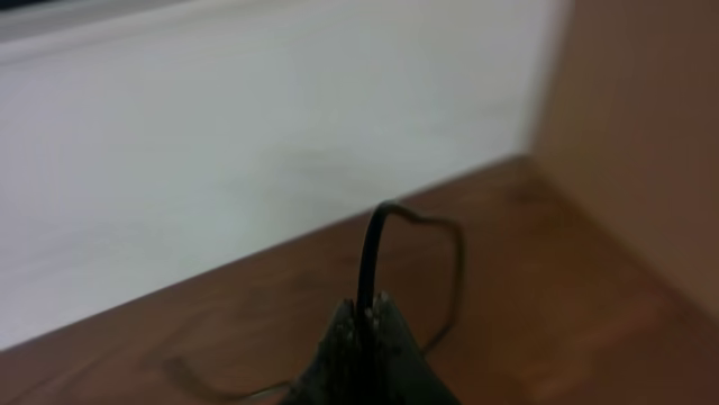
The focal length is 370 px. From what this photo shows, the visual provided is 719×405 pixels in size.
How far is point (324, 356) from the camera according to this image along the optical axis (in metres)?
0.068

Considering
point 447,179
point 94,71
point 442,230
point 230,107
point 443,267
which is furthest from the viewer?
point 447,179

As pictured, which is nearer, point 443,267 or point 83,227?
point 83,227

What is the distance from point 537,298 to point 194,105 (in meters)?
0.499

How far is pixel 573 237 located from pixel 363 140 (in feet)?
1.192

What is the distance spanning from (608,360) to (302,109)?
1.582 ft

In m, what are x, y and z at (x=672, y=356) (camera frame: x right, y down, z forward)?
(0.385, 0.189, 0.440)

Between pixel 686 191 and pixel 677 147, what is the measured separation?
5.5 centimetres

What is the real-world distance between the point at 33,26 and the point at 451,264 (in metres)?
0.539

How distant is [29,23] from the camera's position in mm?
301

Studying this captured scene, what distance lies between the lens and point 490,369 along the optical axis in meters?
0.446

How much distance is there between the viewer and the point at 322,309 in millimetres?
514

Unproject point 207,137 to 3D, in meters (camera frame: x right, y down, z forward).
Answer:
(-0.170, -0.072, 0.415)

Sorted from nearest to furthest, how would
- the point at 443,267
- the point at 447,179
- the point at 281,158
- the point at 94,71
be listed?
the point at 94,71
the point at 281,158
the point at 443,267
the point at 447,179

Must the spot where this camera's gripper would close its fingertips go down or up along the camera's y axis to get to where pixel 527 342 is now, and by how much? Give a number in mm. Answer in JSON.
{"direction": "down", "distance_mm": 146}

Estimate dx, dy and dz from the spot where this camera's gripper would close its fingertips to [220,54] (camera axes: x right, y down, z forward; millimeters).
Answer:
(-135, -181, 268)

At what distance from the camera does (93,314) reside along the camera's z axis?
1.713 feet

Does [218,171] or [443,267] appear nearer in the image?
[218,171]

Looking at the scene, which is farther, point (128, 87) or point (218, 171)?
point (218, 171)

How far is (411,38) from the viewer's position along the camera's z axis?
43.4cm

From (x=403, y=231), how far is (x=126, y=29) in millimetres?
444

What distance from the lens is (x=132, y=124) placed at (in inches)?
14.63

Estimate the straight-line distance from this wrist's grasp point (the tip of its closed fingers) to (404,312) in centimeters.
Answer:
43.1

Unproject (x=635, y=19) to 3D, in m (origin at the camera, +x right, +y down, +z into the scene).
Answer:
(0.314, -0.204, 0.407)

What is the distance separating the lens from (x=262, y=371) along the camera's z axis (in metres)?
0.463

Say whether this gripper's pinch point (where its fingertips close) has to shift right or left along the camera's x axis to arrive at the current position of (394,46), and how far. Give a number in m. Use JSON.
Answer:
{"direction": "right", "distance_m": 0.046}

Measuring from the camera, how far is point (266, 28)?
1.194 ft
